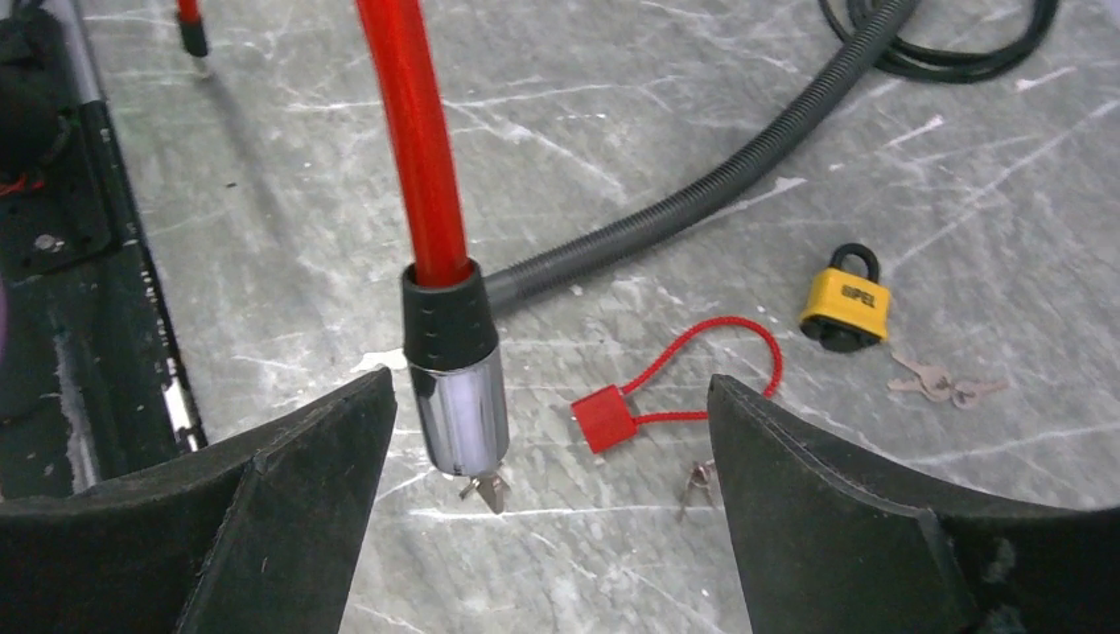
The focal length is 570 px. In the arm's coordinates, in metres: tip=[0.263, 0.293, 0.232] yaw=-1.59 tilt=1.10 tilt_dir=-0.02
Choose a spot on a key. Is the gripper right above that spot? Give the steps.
Key: pixel (970, 390)
Spot straight below the gripper: (567, 425)
Error right in the picture ≈ 0.260 m
Error up in the picture ≈ 0.020 m
Picture right, in the arm's axes = (cos(yaw), sin(yaw)) = (cos(-1.59), sin(-1.59)) = (-0.019, -1.000)
Picture up, in the arm's axes = (-sin(yaw), cos(yaw)) = (1.000, -0.019)
Move = error right · picture right + error up · picture up = 0.260 · (-0.019, -1.000) + 0.020 · (1.000, -0.019) = (0.015, -0.260) m
Target = tip + move = (0.263, 0.293) + (0.015, -0.260) = (0.278, 0.033) m
Length of the move = √(0.015² + (-0.260)²) = 0.260 m
Lined up (within 0.02 m)? 0.260 ≥ 0.02, so no
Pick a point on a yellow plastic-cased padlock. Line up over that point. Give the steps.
Yellow plastic-cased padlock: pixel (849, 300)
Spot straight below the gripper: (567, 425)
Error right in the picture ≈ 0.175 m
Error up in the picture ≈ 0.073 m
Picture right, in the arm's axes = (cos(yaw), sin(yaw)) = (cos(-1.59), sin(-1.59)) = (-0.019, -1.000)
Picture up, in the arm's axes = (-sin(yaw), cos(yaw)) = (1.000, -0.019)
Move = error right · picture right + error up · picture up = 0.175 · (-0.019, -1.000) + 0.073 · (1.000, -0.019) = (0.070, -0.176) m
Target = tip + move = (0.263, 0.293) + (0.070, -0.176) = (0.333, 0.117) m
Length of the move = √(0.070² + (-0.176)²) = 0.189 m
Lined up before moving (within 0.02 m)? 0.189 ≥ 0.02, so no
